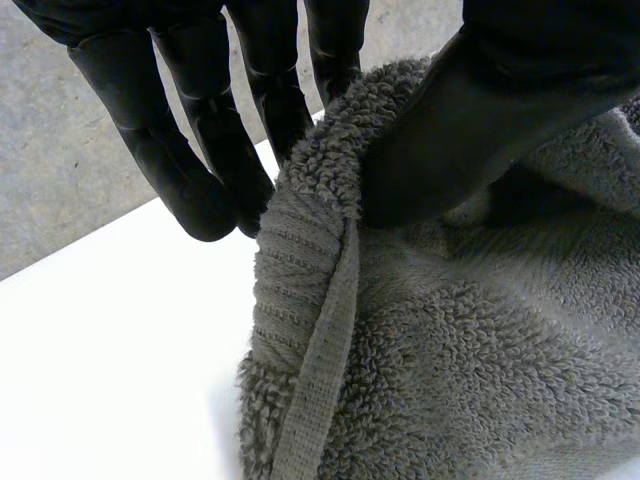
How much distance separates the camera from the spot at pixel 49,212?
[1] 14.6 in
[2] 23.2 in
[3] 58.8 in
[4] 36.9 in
[2]
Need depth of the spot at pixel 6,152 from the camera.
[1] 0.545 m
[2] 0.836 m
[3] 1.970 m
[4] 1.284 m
[1]
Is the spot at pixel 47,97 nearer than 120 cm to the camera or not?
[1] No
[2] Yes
[2]
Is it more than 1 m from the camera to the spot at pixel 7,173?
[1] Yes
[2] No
[2]
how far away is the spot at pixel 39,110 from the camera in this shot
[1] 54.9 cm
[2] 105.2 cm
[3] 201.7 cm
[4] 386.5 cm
[1]
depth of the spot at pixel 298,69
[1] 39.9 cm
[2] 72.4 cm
[2]
